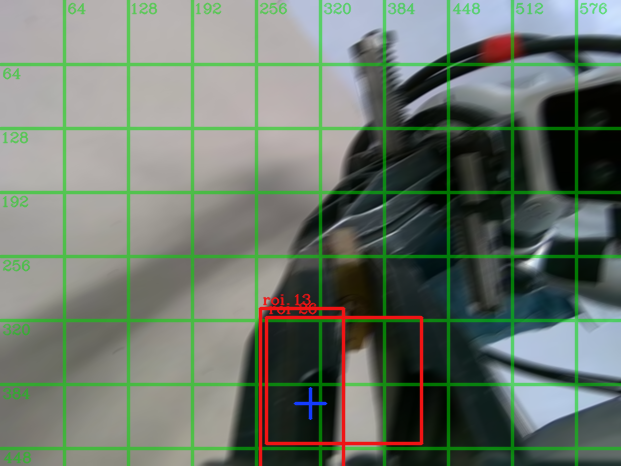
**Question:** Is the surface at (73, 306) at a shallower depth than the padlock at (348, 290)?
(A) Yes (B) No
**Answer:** (B) No

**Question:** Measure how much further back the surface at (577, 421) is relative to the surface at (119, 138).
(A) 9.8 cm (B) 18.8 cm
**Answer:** (A) 9.8 cm

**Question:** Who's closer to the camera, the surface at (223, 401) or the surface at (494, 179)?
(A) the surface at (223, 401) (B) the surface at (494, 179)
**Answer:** (B) the surface at (494, 179)

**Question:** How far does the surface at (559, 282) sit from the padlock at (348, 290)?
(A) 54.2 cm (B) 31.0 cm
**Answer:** (B) 31.0 cm

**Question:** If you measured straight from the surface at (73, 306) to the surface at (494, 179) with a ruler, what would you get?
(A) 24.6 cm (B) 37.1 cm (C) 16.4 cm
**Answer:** (C) 16.4 cm

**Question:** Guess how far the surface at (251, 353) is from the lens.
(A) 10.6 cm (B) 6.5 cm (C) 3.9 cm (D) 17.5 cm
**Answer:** (B) 6.5 cm

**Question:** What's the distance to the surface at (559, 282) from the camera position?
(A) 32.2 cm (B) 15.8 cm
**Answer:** (A) 32.2 cm

